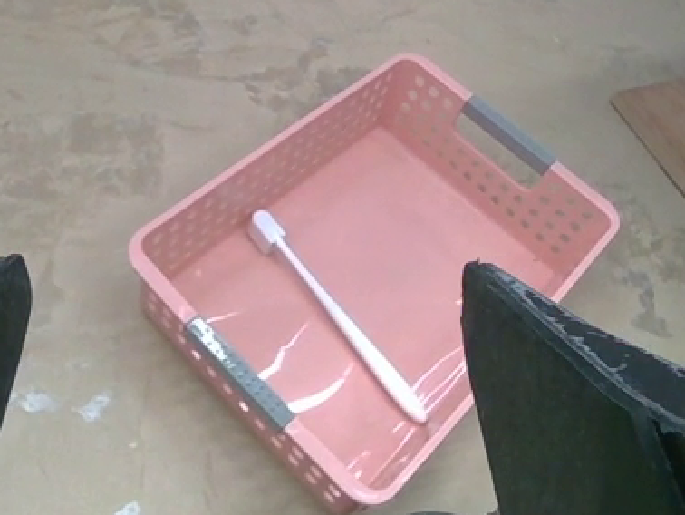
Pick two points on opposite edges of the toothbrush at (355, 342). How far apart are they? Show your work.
Actual span ≈ 18.2 cm
Endpoints: (252, 216), (421, 423)
Apparent span = sqrt((421 - 252)^2 + (423 - 216)^2) = 267 px
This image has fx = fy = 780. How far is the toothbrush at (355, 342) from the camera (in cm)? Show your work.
Depth = focal length * actual span / apparent span = 780 * 18.2 / 267 = 53.2 cm
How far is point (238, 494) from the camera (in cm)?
47.5
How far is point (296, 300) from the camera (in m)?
0.561
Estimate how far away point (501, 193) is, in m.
0.620
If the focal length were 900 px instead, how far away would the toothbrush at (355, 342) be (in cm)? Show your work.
Depth = focal length * actual span / apparent span = 900 * 18.2 / 267 = 61.3 cm
